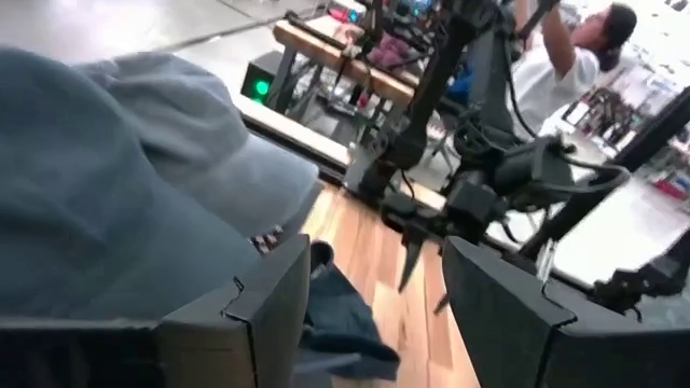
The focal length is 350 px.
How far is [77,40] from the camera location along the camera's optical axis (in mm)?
2317

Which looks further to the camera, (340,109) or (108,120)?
(340,109)

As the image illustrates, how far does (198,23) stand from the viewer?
3509 mm

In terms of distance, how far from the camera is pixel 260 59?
2.129m

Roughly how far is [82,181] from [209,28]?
400.7 cm

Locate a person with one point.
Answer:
[571,65]

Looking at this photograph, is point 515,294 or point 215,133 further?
point 215,133

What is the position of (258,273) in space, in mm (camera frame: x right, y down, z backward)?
(-20, 17, -79)

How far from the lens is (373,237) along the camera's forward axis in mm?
649

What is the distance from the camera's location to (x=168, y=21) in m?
3.222

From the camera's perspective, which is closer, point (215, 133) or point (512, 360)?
point (512, 360)

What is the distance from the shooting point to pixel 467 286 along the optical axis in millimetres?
88

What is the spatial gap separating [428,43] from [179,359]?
2351 millimetres

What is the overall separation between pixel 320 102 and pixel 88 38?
66.61 inches

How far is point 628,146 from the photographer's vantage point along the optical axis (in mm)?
575

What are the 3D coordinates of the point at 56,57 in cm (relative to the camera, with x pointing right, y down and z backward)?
(-175.1, -83.9, -207.9)

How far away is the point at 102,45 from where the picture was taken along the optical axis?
241.2 cm

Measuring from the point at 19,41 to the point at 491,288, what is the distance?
2943mm

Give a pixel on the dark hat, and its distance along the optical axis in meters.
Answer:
(109,183), 0.168 meters
